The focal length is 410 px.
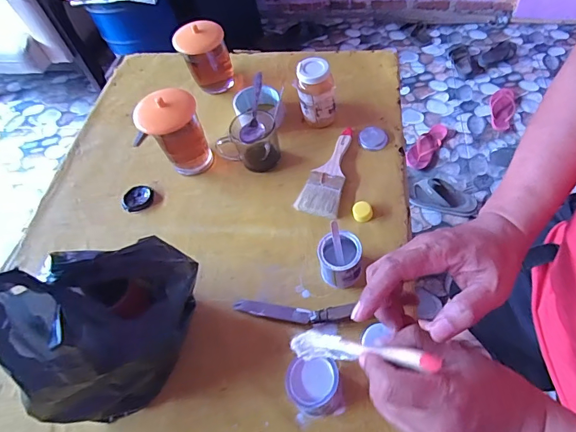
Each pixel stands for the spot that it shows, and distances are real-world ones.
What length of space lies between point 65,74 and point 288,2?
44.26 inches

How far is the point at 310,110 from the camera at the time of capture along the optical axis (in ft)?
2.295

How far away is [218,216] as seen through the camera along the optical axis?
26.37 inches

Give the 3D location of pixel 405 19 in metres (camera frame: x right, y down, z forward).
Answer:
(0.608, -1.015, 1.956)

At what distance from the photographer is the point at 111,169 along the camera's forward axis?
757mm

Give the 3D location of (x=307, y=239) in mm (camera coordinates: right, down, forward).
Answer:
(33, 31, 623)

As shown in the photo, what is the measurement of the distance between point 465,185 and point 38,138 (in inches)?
72.07

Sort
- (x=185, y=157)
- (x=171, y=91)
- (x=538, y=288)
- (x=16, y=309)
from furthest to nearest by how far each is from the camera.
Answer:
(x=185, y=157) > (x=171, y=91) > (x=538, y=288) > (x=16, y=309)

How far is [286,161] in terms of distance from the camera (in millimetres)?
706

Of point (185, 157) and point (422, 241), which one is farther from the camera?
point (185, 157)

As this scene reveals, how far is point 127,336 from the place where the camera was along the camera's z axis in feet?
1.421

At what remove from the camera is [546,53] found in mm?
1709

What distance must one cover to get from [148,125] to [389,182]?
371 mm

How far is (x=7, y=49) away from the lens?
6.123 ft

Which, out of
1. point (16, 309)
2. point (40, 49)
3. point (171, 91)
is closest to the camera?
point (16, 309)

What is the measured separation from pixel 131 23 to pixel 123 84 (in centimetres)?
87.6

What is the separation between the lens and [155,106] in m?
0.619

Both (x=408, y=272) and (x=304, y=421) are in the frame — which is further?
(x=304, y=421)

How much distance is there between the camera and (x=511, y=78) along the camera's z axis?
1675 millimetres

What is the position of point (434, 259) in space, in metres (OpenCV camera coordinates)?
(0.115, 0.033, 0.312)

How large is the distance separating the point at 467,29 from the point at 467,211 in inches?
43.73

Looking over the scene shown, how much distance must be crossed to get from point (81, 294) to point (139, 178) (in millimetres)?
358

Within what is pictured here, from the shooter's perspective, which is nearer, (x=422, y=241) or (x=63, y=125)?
(x=422, y=241)
